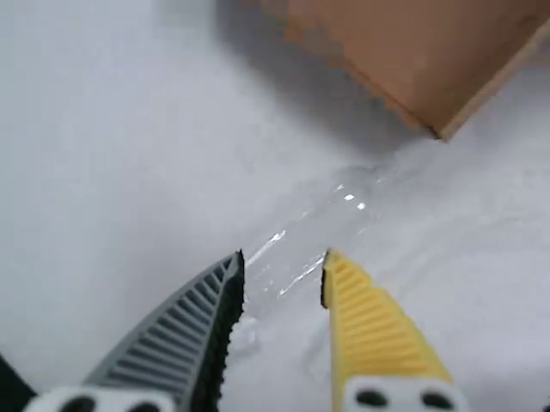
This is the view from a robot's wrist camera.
(1) How far away from the viewer does the point at 175,194 sit in mm?
Solution: 258
(2) i need the depth for the point at 315,141
Answer in mm.
Solution: 226
(3) Find the distance between the point at 253,380 and the camera. Answer in mm.
Solution: 268
